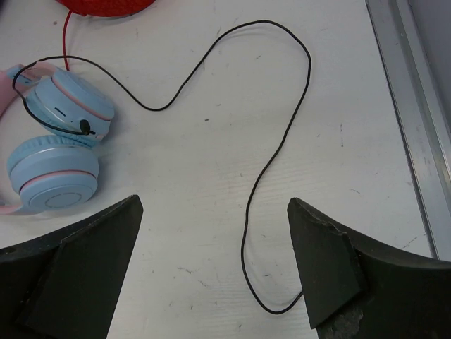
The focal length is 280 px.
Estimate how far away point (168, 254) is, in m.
0.29
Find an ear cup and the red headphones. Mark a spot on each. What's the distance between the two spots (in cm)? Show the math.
Ear cup: at (53, 173), depth ≈ 25.2 cm
Red headphones: at (115, 10), depth ≈ 33.7 cm
Gap in the image plane ≈ 20.1 cm
Depth gap = 33.7 - 25.2 = 8.5 cm
Total distance = √(gap in the image plane² + depth gap²) = √(20.1² + 8.5²) = 21.8 cm
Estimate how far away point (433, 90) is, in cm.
27.9
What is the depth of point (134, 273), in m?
0.29
